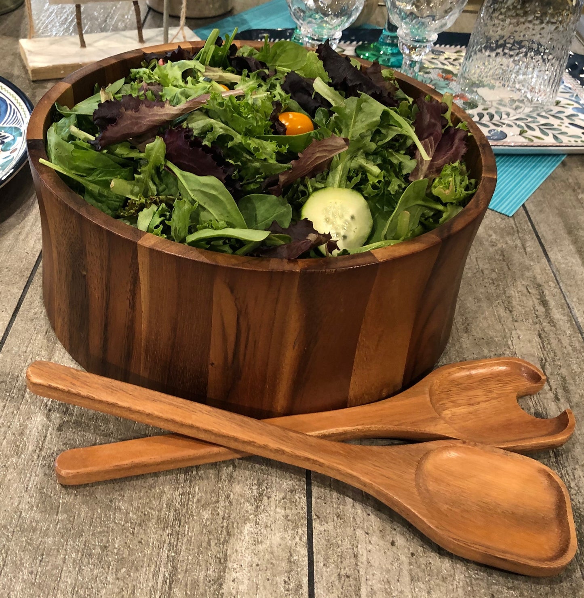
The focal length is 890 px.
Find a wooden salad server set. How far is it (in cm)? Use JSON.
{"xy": [399, 476], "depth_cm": 49.6}
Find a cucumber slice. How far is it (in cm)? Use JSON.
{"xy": [339, 216], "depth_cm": 51.6}
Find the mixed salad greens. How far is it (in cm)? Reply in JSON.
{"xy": [264, 152], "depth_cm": 53.1}
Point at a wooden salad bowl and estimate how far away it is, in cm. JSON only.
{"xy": [245, 296], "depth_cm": 47.0}
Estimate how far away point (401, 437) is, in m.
0.529
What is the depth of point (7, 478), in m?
0.499
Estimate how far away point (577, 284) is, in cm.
67.7
